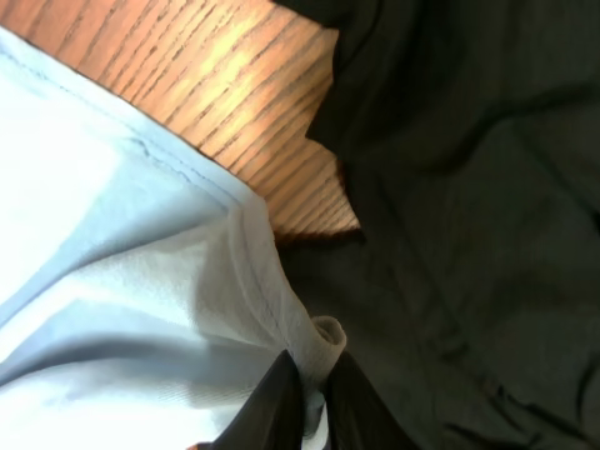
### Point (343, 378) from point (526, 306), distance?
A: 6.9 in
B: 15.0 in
A

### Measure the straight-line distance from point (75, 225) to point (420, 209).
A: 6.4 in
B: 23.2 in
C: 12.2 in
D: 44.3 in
A

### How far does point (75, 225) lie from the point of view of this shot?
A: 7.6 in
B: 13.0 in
A

